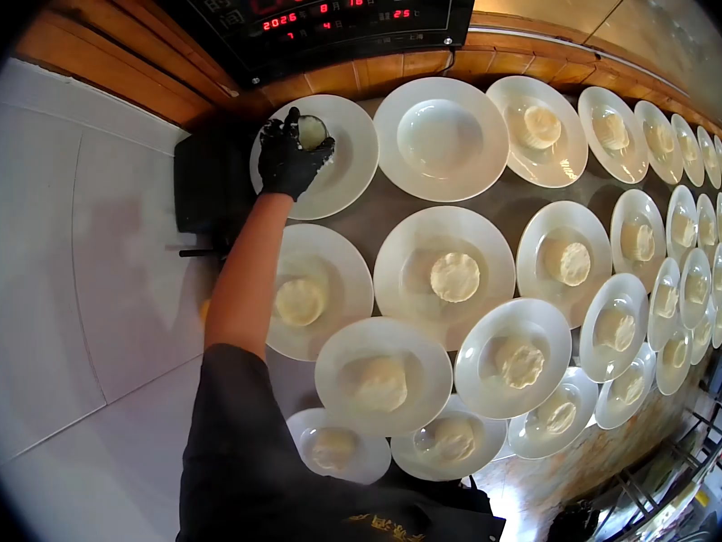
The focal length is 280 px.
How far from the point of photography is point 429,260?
1.544 feet

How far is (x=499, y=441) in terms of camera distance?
473 mm

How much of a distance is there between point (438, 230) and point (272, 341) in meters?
0.38

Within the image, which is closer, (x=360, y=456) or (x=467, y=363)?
(x=467, y=363)

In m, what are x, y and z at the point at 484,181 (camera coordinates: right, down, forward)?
(0.215, -0.159, 0.436)

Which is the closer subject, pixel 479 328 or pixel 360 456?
pixel 479 328

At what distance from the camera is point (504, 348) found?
48.5 cm

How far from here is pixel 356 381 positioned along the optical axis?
50.5cm

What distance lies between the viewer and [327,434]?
512 millimetres

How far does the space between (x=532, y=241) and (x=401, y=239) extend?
24.7 cm

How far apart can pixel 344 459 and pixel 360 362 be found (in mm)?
254

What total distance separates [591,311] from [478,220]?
1.036 ft

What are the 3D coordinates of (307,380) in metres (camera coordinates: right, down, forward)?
(-0.125, 0.249, 0.593)

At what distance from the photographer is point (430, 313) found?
1.556ft

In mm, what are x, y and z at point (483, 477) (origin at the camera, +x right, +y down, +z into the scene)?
(835, 1437, 1380)

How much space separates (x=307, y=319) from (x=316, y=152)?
11.27 inches

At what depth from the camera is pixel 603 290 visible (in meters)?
0.41

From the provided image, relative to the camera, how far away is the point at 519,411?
1.505 feet

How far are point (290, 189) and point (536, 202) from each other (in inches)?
18.79

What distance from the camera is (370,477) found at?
0.51 metres
